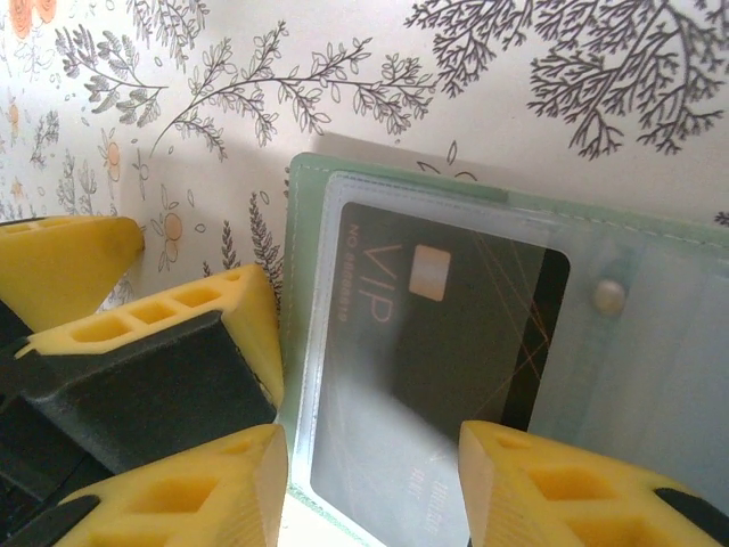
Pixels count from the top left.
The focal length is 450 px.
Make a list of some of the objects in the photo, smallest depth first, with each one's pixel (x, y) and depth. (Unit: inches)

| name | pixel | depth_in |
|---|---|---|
| green card holder | [636, 369] | 3.1 |
| black VIP card | [434, 327] | 3.9 |

